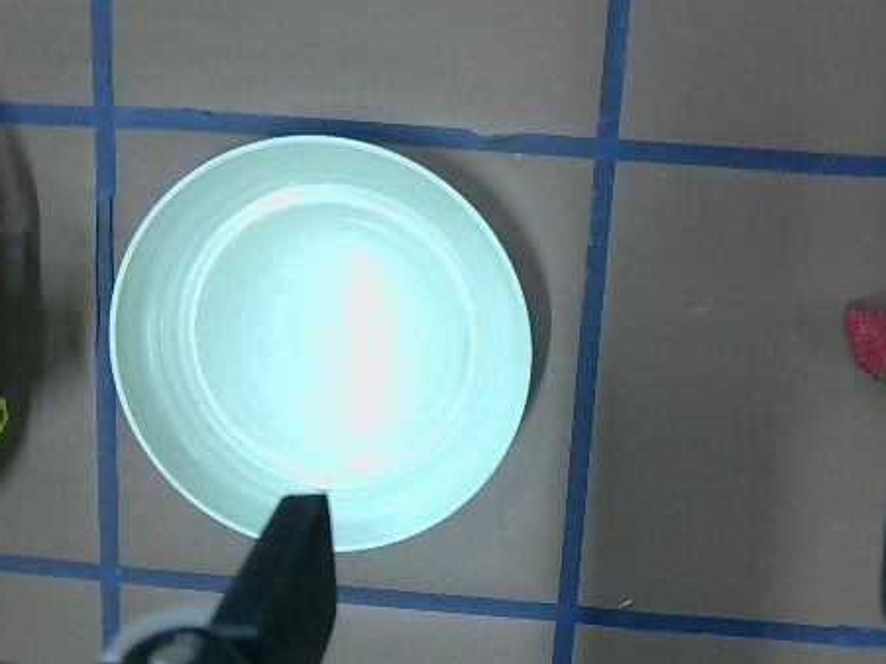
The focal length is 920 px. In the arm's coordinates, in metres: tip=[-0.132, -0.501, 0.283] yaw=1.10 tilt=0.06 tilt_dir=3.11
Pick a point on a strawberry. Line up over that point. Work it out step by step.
Strawberry: at (885, 338)
Where the gripper would land: (593, 282)
Gap right in the picture ≈ 0.130 m
Gap up in the picture ≈ -0.024 m
Picture right, in the arm's axes = (cos(yaw), sin(yaw)) = (cos(1.10), sin(1.10)) = (0.454, 0.891)
Picture up, in the arm's axes = (-sin(yaw), cos(yaw)) = (-0.891, 0.454)
Move = gap right × picture right + gap up × picture up = 0.130 × (0.454, 0.891) + (-0.024) × (-0.891, 0.454) = (0.080, 0.105) m
Goal = tip + move = (-0.132, -0.501) + (0.080, 0.105) = (-0.052, -0.396) m
Distance to move = √(0.080² + 0.105²) = 0.132 m
Already lined up (within 0.02 m)? 0.132 ≥ 0.02, so no
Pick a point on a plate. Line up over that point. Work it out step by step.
Plate: at (321, 319)
Where the gripper would land: (593, 282)
Gap right in the picture ≈ -0.130 m
Gap up in the picture ≈ -0.016 m
Picture right, in the arm's axes = (cos(yaw), sin(yaw)) = (cos(1.10), sin(1.10)) = (0.454, 0.891)
Picture up, in the arm's axes = (-sin(yaw), cos(yaw)) = (-0.891, 0.454)
Move = gap right × picture right + gap up × picture up = -0.130 × (0.454, 0.891) + (-0.016) × (-0.891, 0.454) = (-0.045, -0.123) m
Goal = tip + move = (-0.132, -0.501) + (-0.045, -0.123) = (-0.177, -0.624) m
Distance to move = √((-0.045)² + (-0.123)²) = 0.131 m
Already lined up (within 0.02 m)? 0.131 ≥ 0.02, so no
